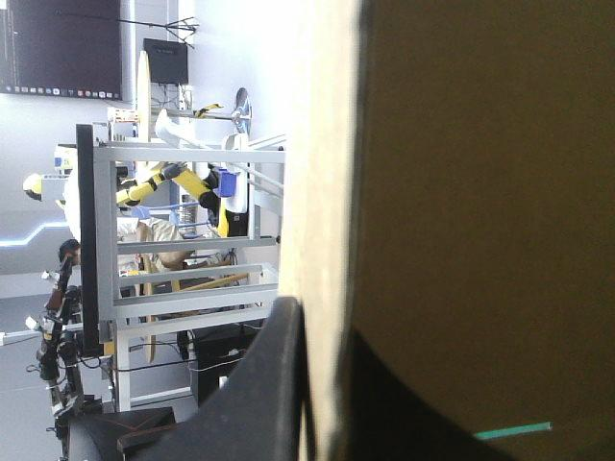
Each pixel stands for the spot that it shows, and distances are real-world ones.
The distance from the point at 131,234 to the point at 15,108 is 1.74 m.
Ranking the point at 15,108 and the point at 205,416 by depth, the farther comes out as the point at 15,108.
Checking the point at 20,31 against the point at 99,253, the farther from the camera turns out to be the point at 20,31.
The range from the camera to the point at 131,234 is 3.28 m.
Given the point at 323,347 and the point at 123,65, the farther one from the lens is the point at 123,65.
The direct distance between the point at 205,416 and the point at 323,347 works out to 0.03 m.
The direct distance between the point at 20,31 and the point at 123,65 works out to 0.81 m.
